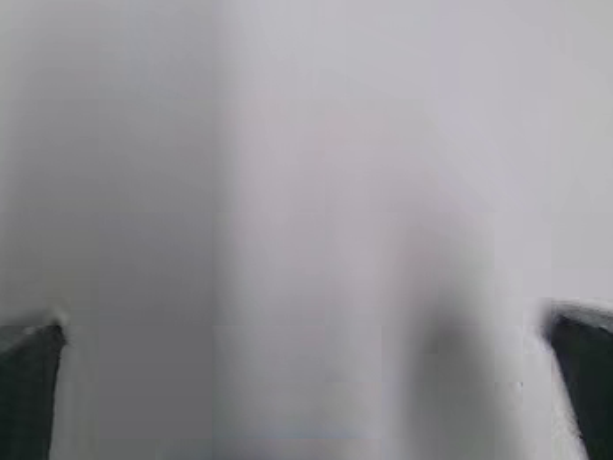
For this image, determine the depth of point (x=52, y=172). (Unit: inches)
roughly 5.8 inches

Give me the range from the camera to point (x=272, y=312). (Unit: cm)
roughly 13.3 centimetres

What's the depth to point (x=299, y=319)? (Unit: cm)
roughly 13.3 centimetres

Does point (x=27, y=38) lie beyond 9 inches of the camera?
no

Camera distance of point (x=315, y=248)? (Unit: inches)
roughly 5.5 inches

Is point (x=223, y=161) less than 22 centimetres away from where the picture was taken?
yes

